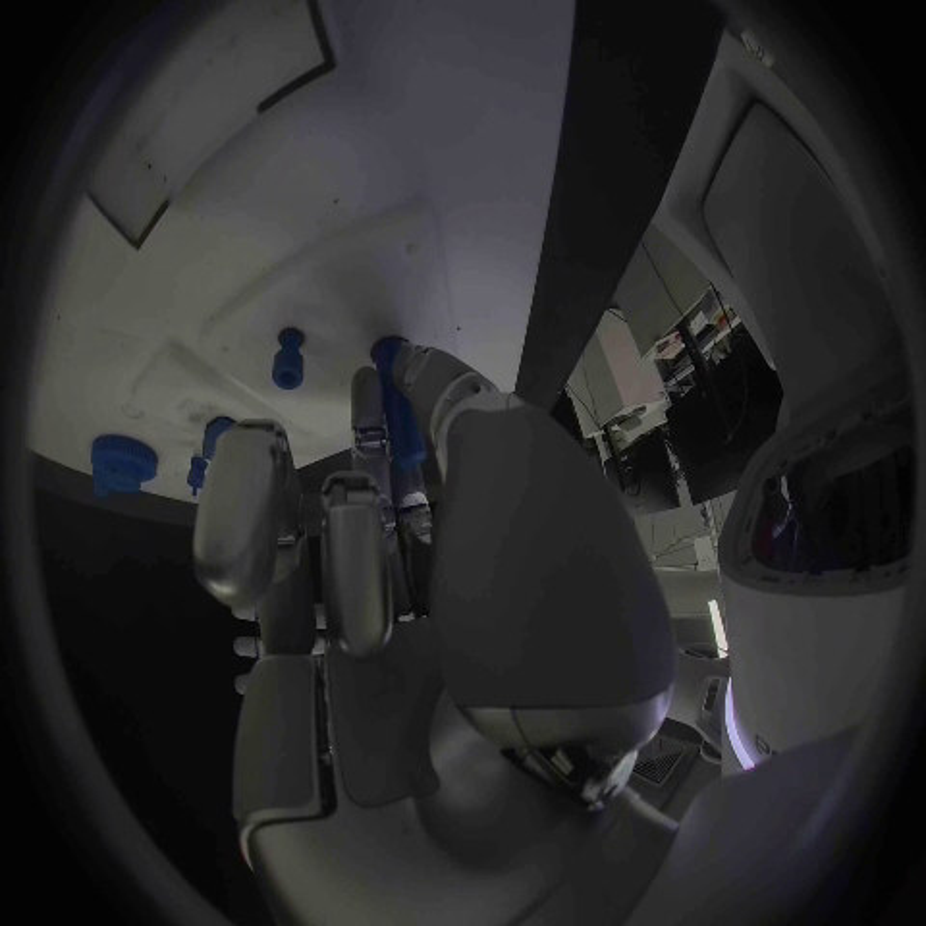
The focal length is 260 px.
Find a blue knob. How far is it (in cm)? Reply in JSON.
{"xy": [288, 365], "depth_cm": 8.9}
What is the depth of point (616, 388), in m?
1.246
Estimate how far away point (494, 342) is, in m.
0.163
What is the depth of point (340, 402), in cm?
15.9
